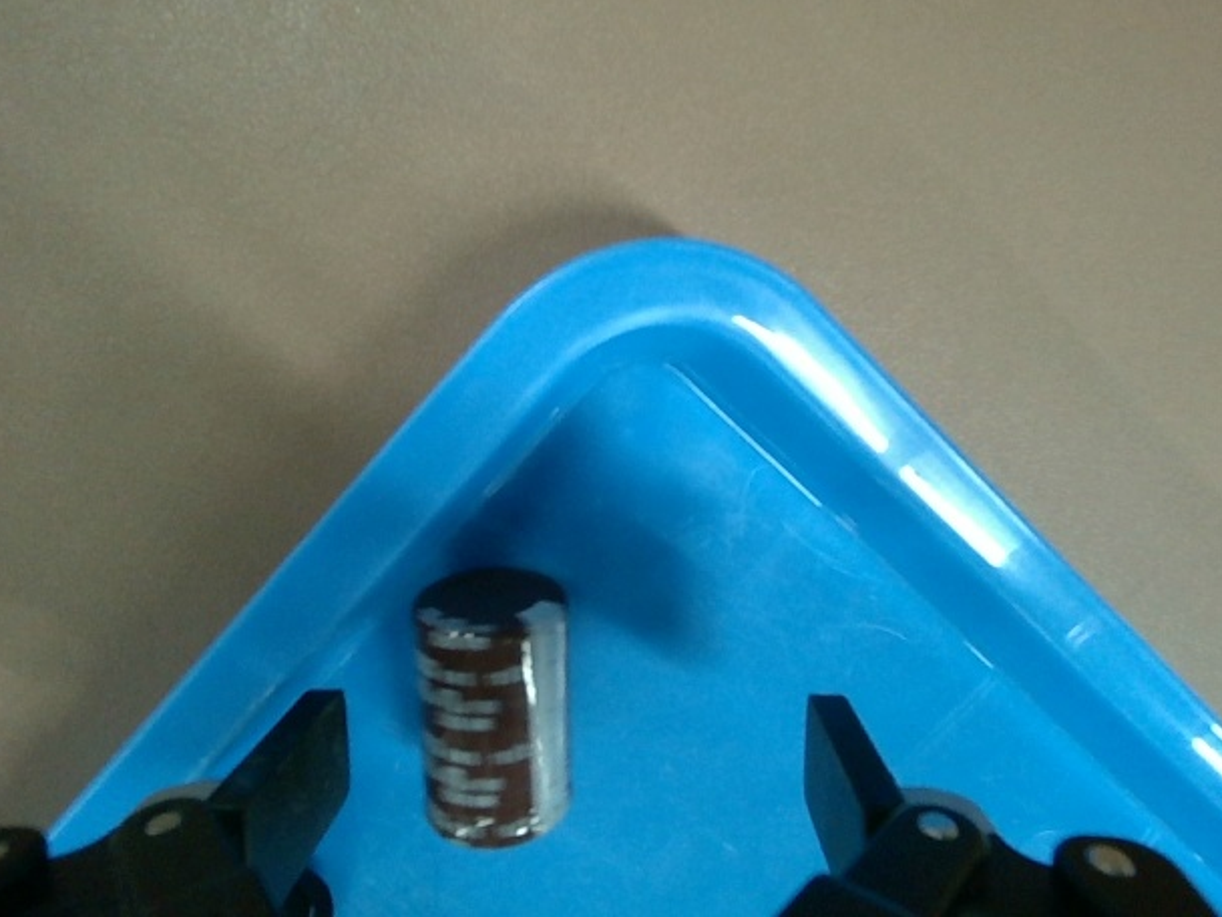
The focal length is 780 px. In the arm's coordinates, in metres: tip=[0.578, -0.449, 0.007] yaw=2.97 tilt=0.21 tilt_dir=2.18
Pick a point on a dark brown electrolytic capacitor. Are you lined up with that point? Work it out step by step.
Dark brown electrolytic capacitor: pixel (493, 706)
Going straight down, the gripper lands at: (572, 710)
Gap right in the image ≈ -0.016 m
Gap up in the image ≈ 0.023 m
Image right, in the arm's axes = (cos(yaw), sin(yaw)) = (cos(2.97), sin(2.97)) = (-0.985, 0.171)
Image up, in the arm's axes = (-sin(yaw), cos(yaw)) = (-0.171, -0.985)
Move = gap right · image right + gap up · image up = -0.016 · (-0.985, 0.171) + 0.023 · (-0.171, -0.985) = (0.012, -0.025) m
Target = tip + move = (0.578, -0.449) + (0.012, -0.025) = (0.590, -0.474) m
Distance to move = √(0.012² + (-0.025)²) = 0.028 m
Lined up (within 0.02 m)? 0.028 ≥ 0.02, so no
